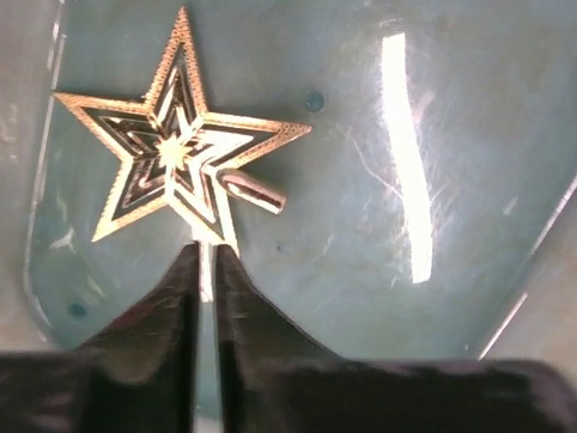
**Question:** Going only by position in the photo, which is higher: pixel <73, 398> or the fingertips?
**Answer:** the fingertips

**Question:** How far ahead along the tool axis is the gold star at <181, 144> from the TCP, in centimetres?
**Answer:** 5.3 cm

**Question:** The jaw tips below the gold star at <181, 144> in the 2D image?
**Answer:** yes

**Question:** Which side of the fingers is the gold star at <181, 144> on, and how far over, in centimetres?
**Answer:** left 1.1 cm

